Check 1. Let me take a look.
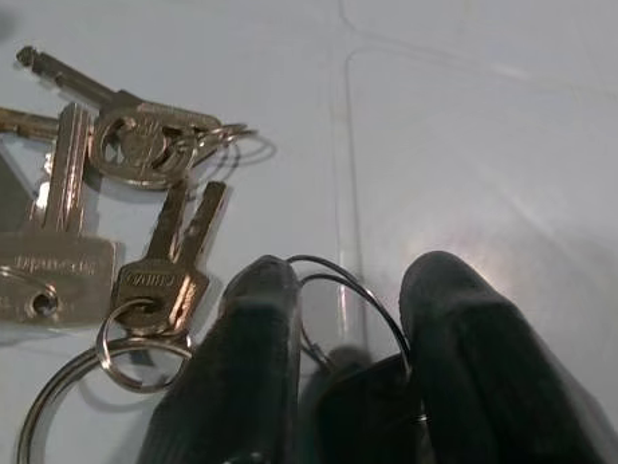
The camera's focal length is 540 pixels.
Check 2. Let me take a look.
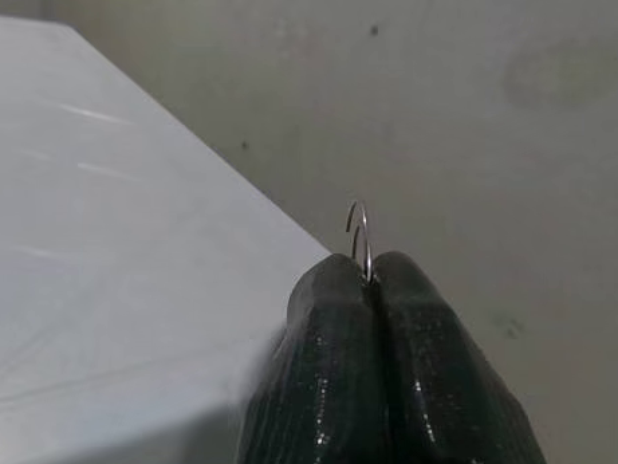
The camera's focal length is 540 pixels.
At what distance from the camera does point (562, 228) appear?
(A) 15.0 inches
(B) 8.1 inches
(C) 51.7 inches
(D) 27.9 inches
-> A
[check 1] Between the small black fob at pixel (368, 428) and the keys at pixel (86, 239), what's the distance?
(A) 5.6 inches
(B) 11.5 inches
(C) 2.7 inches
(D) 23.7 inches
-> C
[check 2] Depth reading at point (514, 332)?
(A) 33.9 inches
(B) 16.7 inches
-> B
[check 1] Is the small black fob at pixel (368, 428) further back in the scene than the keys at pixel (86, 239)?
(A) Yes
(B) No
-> B
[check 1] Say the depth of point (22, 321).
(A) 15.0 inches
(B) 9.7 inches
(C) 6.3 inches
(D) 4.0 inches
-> D
